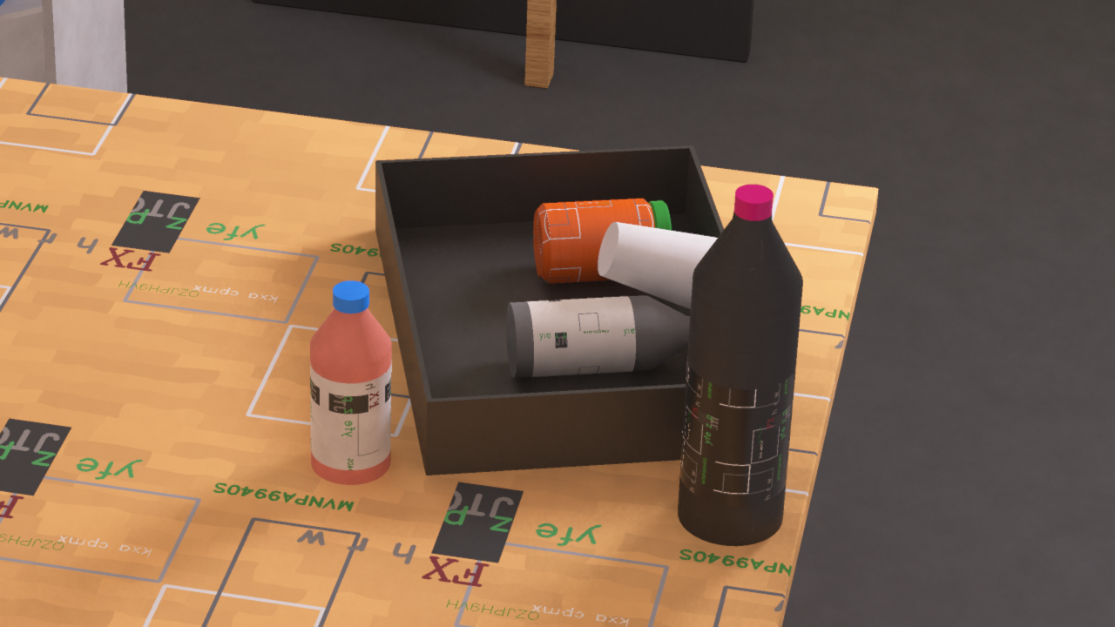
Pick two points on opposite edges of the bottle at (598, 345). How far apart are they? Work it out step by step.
Physical size ≈ 6.5 cm
Edges: (596, 297), (600, 372)
Apparent size = √((600 - 596)² + (372 - 297)²) = 75 px
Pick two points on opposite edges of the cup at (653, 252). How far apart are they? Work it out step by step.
Physical size ≈ 5.7 cm
Edges: (640, 290), (663, 229)
Apparent size = √((663 - 640)² + (290 - 229)²) = 65 px
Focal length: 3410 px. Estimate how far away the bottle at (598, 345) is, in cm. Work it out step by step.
Distance from the camera = focal length · physical size / apparent size = 3410 · 6.5 / 75 = 295.5 cm
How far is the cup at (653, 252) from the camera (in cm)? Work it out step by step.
Distance from the camera = focal length · physical size / apparent size = 3410 · 5.7 / 65 = 299.0 cm
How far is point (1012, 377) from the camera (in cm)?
423.0
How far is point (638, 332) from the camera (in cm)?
296.7
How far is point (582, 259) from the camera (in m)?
3.087
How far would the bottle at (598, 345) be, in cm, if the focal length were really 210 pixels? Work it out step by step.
Distance from the camera = focal length · physical size / apparent size = 210 · 6.5 / 75 = 18.2 cm
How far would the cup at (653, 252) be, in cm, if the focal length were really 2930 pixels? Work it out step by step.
Distance from the camera = focal length · physical size / apparent size = 2930 · 5.7 / 65 = 256.9 cm
